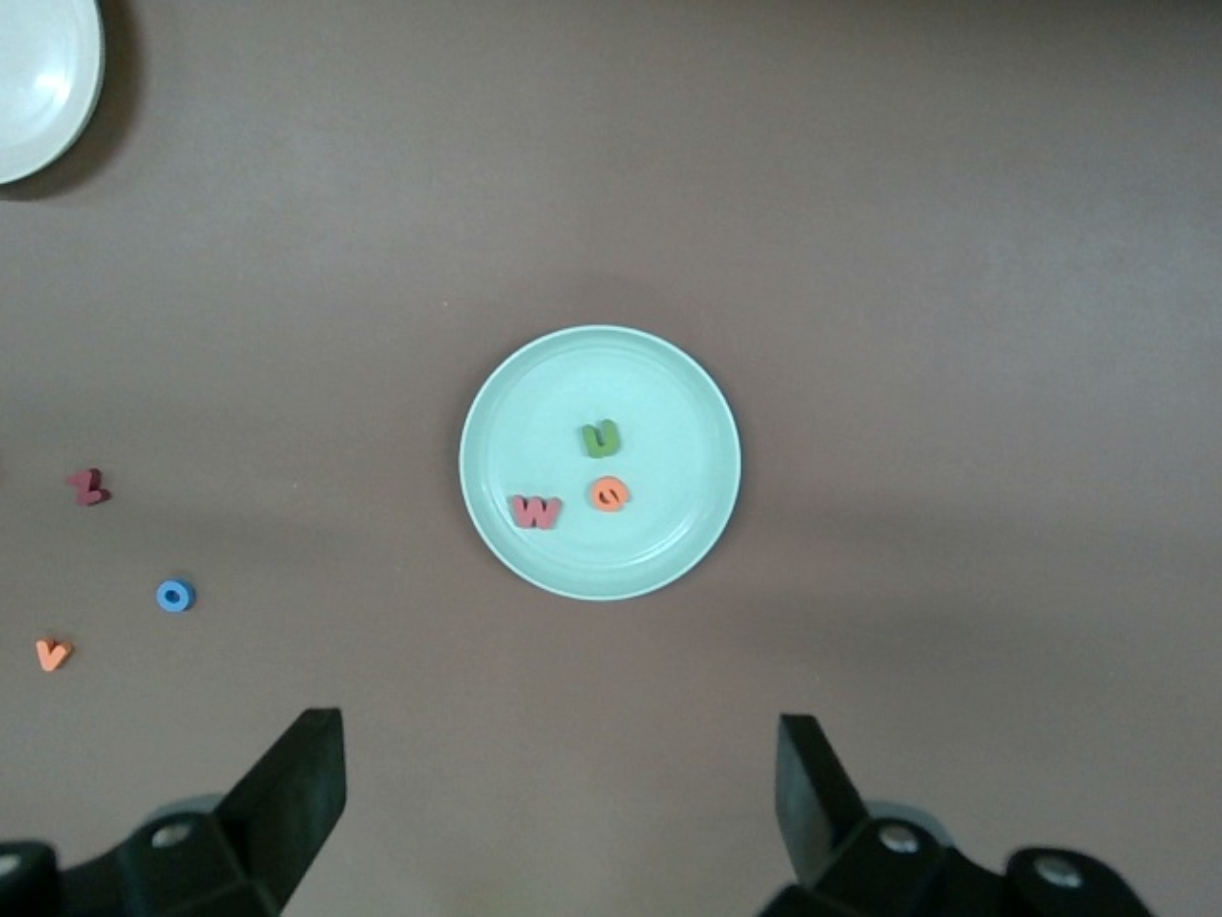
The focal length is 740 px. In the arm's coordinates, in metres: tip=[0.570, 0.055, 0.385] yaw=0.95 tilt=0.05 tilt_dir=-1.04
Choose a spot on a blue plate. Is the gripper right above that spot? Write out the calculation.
Blue plate: pixel (583, 377)
Going straight down, the gripper lands at: (606, 458)
Offset right in the picture: about -0.016 m
Offset up in the picture: about 0.059 m
Picture right, in the arm's axes = (cos(yaw), sin(yaw)) = (cos(0.95), sin(0.95)) = (0.582, 0.813)
Picture up, in the arm's axes = (-sin(yaw), cos(yaw)) = (-0.813, 0.582)
Move = offset right * picture right + offset up * picture up = -0.016 * (0.582, 0.813) + 0.059 * (-0.813, 0.582) = (-0.057, 0.021) m
Goal = tip + move = (0.570, 0.055) + (-0.057, 0.021) = (0.513, 0.076) m
Distance to move = sqrt((-0.057)^2 + 0.021^2) = 0.061 m
Lined up (within 0.02 m)? 0.061 >= 0.02, so no
